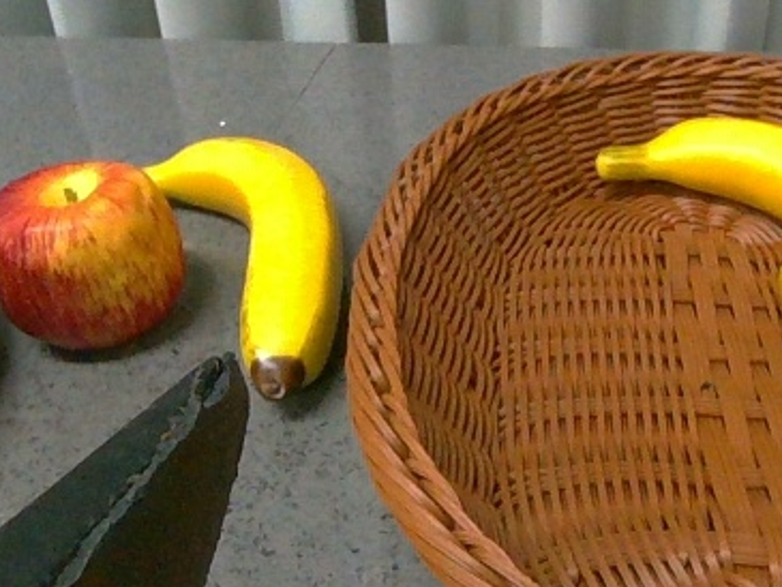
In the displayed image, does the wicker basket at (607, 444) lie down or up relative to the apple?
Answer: Down
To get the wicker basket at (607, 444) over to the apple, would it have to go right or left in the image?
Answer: Left
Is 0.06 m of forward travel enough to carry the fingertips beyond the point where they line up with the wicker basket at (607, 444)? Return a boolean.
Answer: False
